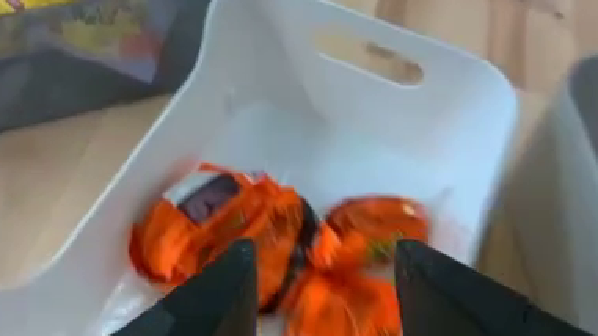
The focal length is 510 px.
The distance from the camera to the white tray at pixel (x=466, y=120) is 230 mm.
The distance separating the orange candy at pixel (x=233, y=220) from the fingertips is 130 mm.
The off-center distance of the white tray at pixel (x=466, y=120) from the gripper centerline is 73 mm right.
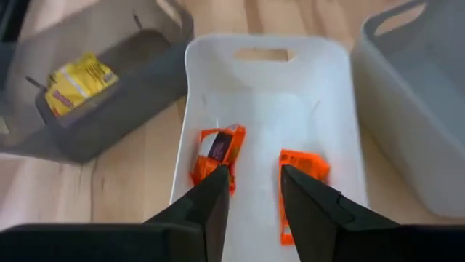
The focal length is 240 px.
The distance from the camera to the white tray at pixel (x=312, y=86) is 250 mm.
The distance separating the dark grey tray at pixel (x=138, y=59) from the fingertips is 257 mm.
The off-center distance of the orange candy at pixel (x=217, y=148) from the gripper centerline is 26 mm left.
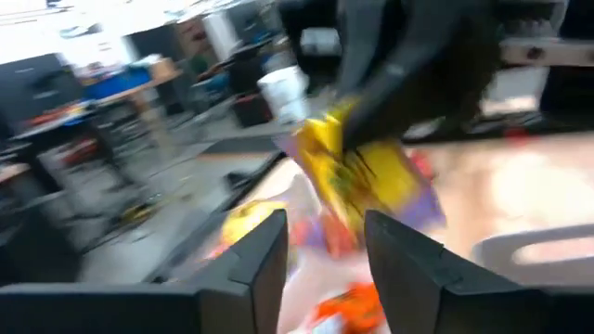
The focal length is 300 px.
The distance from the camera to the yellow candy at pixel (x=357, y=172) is 133 mm.
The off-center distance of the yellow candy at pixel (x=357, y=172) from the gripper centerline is 15 mm right.
